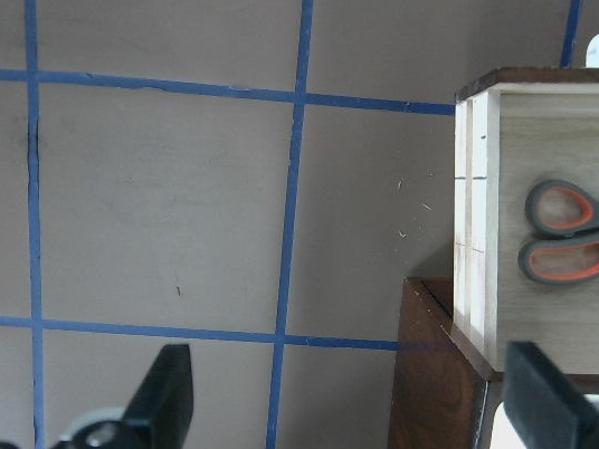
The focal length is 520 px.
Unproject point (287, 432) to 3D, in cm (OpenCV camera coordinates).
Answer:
(-1.2, 21.2, 52.7)

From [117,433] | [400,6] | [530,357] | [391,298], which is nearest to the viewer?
[117,433]

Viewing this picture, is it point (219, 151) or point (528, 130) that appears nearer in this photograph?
point (528, 130)

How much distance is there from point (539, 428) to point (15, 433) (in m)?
0.56

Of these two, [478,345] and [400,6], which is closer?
[478,345]

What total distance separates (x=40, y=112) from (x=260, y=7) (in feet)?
0.74

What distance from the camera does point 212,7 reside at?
47.2 centimetres

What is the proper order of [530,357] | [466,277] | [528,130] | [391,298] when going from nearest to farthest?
[530,357] → [528,130] → [466,277] → [391,298]

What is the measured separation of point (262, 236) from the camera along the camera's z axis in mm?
500

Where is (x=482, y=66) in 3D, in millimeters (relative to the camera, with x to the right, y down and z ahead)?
(171, -148, 480)

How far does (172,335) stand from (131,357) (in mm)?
47

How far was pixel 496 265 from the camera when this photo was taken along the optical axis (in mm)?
385

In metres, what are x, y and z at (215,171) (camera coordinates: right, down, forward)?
(-0.080, -0.050, 0.491)

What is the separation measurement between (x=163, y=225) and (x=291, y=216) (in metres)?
0.12

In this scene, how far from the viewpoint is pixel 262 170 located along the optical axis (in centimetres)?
49.1

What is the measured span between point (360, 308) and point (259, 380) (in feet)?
0.41

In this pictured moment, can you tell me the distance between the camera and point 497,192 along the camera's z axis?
381mm

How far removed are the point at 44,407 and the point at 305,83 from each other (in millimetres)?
411

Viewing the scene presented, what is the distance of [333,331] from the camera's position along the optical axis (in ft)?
1.68

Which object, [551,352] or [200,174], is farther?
[200,174]

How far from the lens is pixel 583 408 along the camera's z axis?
4.05 inches

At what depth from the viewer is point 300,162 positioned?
0.49 metres

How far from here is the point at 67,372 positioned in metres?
0.52
